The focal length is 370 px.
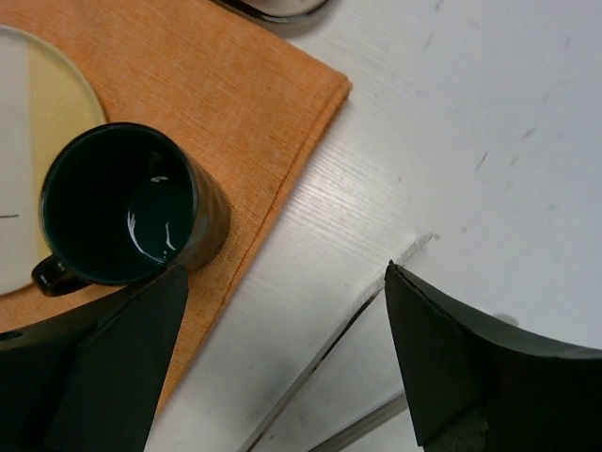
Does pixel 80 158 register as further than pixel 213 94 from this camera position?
No

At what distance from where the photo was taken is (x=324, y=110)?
25.9 cm

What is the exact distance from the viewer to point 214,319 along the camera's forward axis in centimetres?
26.8

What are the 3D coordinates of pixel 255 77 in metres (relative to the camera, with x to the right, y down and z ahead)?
(-0.034, -0.113, 0.270)

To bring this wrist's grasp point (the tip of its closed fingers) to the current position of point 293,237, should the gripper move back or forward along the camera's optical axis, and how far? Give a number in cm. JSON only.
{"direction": "forward", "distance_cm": 13.4}

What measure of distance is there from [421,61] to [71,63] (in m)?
0.270

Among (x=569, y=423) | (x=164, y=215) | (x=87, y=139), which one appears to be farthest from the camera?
(x=164, y=215)

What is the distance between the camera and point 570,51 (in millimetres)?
293

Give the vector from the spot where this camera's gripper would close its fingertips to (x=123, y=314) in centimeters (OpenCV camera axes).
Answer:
(-4.1, 0.5, -5.2)

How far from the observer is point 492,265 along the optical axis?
0.282 metres

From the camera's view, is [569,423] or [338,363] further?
[338,363]

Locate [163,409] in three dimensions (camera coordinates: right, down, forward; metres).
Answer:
(-0.103, 0.132, 0.273)

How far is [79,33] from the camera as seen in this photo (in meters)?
0.285

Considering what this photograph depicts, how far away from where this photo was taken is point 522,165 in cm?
28.7

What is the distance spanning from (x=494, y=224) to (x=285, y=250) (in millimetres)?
163

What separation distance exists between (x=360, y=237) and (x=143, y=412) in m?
0.203

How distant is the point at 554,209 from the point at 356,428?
228 mm

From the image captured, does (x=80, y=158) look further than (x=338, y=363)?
No

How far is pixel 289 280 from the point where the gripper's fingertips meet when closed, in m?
0.133

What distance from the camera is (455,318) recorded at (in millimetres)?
91

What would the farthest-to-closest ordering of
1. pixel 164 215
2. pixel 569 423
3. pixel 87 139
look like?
pixel 164 215, pixel 87 139, pixel 569 423

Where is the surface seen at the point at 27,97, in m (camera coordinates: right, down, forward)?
(-0.211, -0.103, 0.280)

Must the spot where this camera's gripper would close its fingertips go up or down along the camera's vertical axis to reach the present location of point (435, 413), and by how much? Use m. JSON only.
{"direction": "down", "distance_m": 0.032}

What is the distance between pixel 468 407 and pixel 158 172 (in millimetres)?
247

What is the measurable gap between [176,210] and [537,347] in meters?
0.246

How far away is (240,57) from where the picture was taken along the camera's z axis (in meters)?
0.271

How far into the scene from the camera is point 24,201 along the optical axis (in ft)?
0.904
